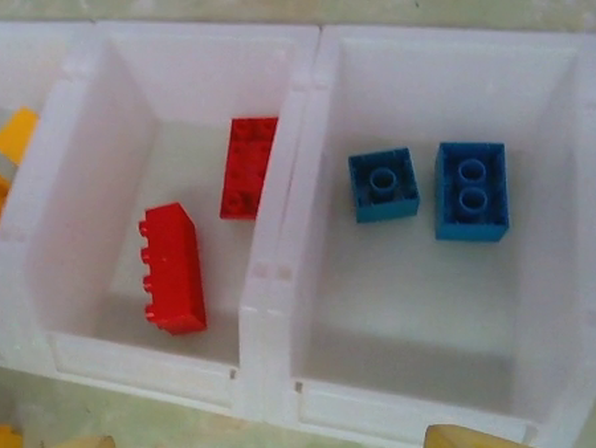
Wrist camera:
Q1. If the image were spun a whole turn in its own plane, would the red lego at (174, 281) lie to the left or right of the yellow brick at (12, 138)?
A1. Right.

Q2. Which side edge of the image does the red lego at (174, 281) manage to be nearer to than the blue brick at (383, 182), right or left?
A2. Left.

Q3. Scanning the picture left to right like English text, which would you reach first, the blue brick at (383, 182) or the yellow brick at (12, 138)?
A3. The yellow brick.

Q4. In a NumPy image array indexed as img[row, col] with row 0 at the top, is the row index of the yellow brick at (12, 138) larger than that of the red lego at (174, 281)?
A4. No.

